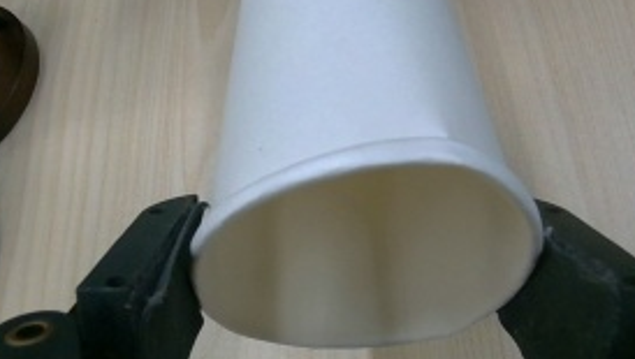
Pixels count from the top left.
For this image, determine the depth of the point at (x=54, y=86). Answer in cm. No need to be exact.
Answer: 25
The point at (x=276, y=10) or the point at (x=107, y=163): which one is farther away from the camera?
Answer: point at (x=107, y=163)
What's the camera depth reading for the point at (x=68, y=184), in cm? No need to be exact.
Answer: 23
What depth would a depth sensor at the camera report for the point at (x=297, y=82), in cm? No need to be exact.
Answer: 7
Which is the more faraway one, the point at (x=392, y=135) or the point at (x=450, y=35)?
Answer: point at (x=450, y=35)
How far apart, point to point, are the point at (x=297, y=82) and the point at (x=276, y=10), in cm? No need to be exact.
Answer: 2
